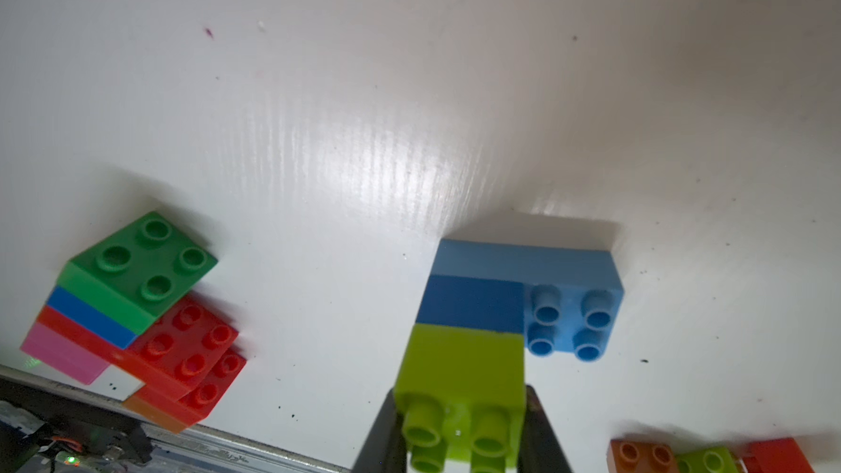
<question>To shrink the gap between the dark blue brick located at [471, 303] and the green brick located at [142, 264], which way in the picture should the dark blue brick located at [471, 303] be slid, left or right? Format: JSON</question>
<answer>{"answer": "left"}</answer>
<question>In a mirror-image copy of the picture, is the longer light blue brick located at [526, 257] farther left than the green brick located at [142, 264]? Format: JSON</question>
<answer>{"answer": "yes"}</answer>
